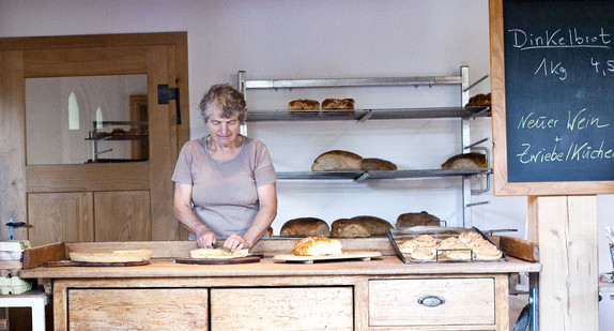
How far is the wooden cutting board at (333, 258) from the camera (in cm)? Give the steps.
Endpoints: (273, 260), (381, 256)
Actual size: about 37.2 cm
Size in the image = sqrt((381 - 273)^2 + (260 - 256)^2) = 108 px
Focal length: about 670 px
Depth = focal length * actual size / size in the image = 670 * 37.2 / 108 = 230.8 cm
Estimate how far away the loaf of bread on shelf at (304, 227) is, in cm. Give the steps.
Endpoints: (280, 229), (329, 228)
Actual size: about 29.4 cm
Size in the image = sqrt((329 - 280)^2 + (229 - 228)^2) = 49 px
Depth = focal length * actual size / size in the image = 670 * 29.4 / 49 = 402.0 cm
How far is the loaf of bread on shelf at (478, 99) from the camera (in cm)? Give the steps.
Endpoints: (465, 105), (491, 103)
Actual size: about 14.9 cm
Size in the image = sqrt((491 - 465)^2 + (105 - 103)^2) = 26 px
Depth = focal length * actual size / size in the image = 670 * 14.9 / 26 = 384.0 cm
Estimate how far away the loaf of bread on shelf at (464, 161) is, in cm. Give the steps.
Endpoints: (440, 165), (487, 165)
Actual size: about 28.0 cm
Size in the image = 487 - 440 = 47 px
Depth = focal length * actual size / size in the image = 670 * 28.0 / 47 = 399.1 cm
